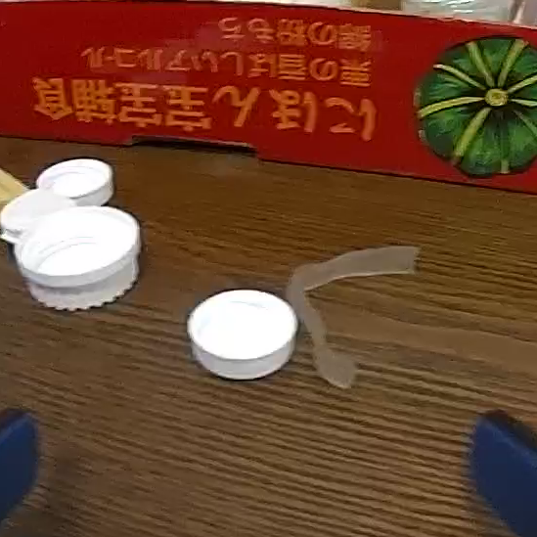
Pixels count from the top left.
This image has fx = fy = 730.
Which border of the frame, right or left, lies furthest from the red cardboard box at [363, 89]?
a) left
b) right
a

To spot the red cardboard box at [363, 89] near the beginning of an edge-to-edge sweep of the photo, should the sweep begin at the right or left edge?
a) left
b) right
b

